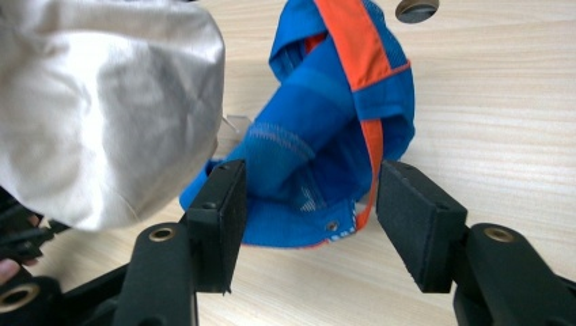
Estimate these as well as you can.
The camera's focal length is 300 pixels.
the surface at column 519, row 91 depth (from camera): 27.2 cm
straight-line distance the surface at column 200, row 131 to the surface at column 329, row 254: 17.0 cm
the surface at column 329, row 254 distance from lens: 29.0 cm
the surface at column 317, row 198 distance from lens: 22.2 cm
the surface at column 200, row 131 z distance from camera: 23.1 cm
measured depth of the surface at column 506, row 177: 25.1 cm
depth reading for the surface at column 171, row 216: 39.6 cm
